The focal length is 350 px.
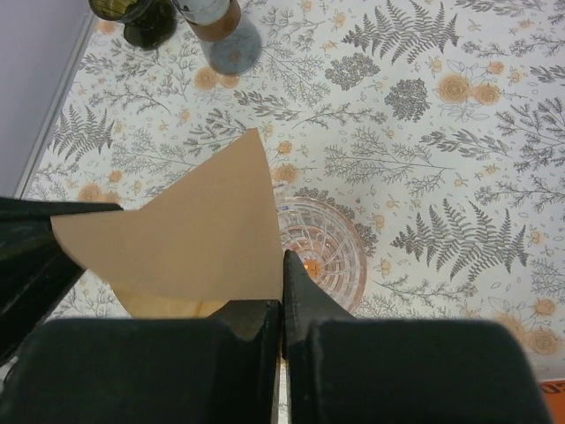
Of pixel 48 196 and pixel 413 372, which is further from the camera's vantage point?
pixel 48 196

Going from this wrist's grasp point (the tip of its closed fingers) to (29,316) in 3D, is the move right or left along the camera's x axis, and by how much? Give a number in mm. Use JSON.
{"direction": "left", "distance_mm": 102}

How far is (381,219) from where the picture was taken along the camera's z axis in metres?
0.450

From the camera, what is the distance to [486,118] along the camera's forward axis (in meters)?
0.441

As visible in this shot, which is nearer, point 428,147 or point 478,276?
point 478,276

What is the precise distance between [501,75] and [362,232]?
27.4 centimetres

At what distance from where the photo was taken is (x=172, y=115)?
538 mm

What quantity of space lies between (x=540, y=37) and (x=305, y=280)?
52.9cm

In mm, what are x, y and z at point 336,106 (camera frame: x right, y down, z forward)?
(71, -153, 485)

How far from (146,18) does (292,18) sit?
0.231 metres

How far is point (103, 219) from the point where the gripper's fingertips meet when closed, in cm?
8.1

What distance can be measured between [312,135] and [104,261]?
37.5cm

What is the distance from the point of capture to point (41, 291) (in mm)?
140

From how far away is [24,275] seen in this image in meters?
0.128

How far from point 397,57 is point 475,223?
249 millimetres

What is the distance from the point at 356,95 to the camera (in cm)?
48.2

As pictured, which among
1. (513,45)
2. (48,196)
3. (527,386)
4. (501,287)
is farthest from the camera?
(48,196)

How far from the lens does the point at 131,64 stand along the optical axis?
570mm

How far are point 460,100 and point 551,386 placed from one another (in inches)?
13.85

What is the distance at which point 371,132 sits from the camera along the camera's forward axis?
470 millimetres

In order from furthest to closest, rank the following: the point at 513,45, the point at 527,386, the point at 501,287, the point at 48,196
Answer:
the point at 48,196 → the point at 513,45 → the point at 501,287 → the point at 527,386

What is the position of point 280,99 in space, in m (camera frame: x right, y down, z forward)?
(-0.008, -0.170, 0.505)

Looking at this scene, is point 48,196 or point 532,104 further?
point 48,196

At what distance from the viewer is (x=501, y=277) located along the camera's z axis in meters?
0.410

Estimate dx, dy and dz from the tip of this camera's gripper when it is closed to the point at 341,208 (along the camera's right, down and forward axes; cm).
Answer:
(7.5, -2.9, 31.2)

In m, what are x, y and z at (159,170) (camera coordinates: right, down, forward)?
(-0.194, -0.069, 0.528)

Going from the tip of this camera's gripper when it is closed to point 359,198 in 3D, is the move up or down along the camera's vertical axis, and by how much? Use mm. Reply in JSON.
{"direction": "up", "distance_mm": 43}
